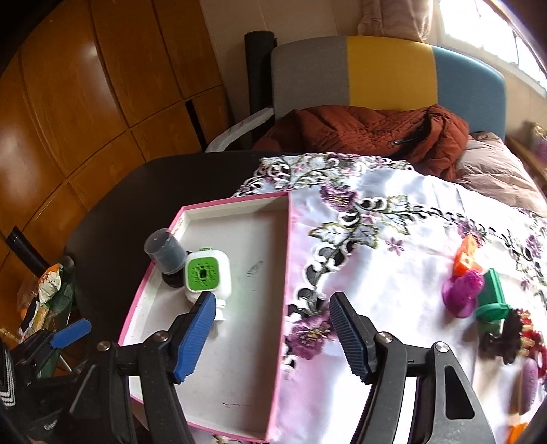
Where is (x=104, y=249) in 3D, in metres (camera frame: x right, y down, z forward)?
(-0.388, 0.025, 0.371)

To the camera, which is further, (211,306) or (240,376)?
(240,376)

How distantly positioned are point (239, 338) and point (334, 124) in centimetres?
64.9

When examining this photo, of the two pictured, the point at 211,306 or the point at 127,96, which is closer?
the point at 211,306

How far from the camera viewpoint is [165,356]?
0.06 meters

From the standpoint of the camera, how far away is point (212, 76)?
3.351 ft

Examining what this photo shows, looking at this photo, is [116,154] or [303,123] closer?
[303,123]

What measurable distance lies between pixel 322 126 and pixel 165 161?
54.2 cm

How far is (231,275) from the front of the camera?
248 millimetres

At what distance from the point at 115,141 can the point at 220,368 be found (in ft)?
3.27

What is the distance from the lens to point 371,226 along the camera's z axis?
0.26 m

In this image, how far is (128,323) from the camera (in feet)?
0.64

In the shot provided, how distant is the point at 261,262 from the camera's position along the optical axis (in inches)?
9.93

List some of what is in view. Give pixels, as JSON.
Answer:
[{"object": "orange block", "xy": [465, 256]}]

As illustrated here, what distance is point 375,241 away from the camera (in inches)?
9.26

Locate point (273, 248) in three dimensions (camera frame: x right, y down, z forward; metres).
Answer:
(0.001, 0.012, 0.263)

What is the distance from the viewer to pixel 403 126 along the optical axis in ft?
1.55

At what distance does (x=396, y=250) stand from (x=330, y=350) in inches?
5.68
